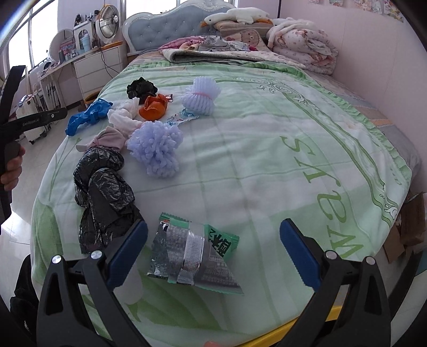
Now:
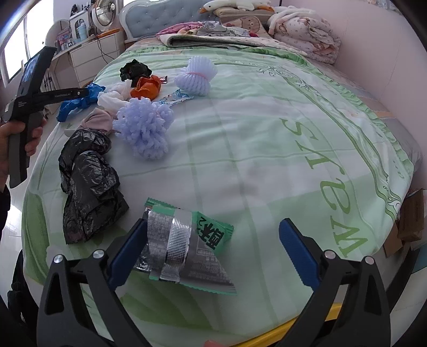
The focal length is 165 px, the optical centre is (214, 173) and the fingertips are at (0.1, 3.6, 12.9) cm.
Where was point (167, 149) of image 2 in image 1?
[178, 168]
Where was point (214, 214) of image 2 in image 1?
[221, 227]
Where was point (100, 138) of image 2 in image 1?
[114, 156]
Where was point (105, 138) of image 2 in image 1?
[119, 156]
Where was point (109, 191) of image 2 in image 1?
[127, 206]
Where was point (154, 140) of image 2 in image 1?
[166, 160]
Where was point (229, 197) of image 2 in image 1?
[234, 211]
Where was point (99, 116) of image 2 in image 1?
[111, 134]
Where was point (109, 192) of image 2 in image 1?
[127, 207]
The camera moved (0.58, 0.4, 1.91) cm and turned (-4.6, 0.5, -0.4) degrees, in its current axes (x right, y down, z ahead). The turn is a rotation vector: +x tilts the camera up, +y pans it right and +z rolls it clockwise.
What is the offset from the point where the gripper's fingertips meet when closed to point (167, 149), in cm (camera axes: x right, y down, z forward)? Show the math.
Same point in image 1: (178, 168)
Lens distortion: small
With the camera's turn undone = (178, 168) rotated by (4.6, -0.5, 0.4) degrees = (176, 154)
Shift in x = 176 - 167 = 9 px, too small to triangulate
Depth ≈ 16.1 cm
Right of the camera = (x - centre x) * depth / focal length = (167 - 214) * 16.1 / 165 = -4.6 cm
Down from the camera = (y - centre y) * depth / focal length = (149 - 173) * 16.1 / 165 = -2.3 cm
Offset = (right, down, depth) - fingertips = (-4.6, -2.3, 16.1) - (0.1, 3.6, 12.9) = (-4.7, -5.9, 3.2) cm
If I closed now, would that point be between the fingertips? no
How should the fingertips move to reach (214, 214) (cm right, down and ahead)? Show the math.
Same point in image 1: (221, 227)
Lens distortion: small
With the camera's turn undone = (221, 227) rotated by (4.6, -0.5, 0.4) degrees = (219, 213)
Shift in x = 219 - 214 = 5 px, too small to triangulate
Depth ≈ 14.0 cm
Right of the camera = (x - centre x) * depth / focal length = (214 - 214) * 14.0 / 165 = 0.0 cm
Down from the camera = (y - centre y) * depth / focal length = (214 - 173) * 14.0 / 165 = 3.5 cm
Offset = (right, down, depth) - fingertips = (0.0, 3.5, 14.0) - (0.1, 3.6, 12.9) = (-0.1, -0.1, 1.1) cm
If I closed now, would that point be between the fingertips? maybe
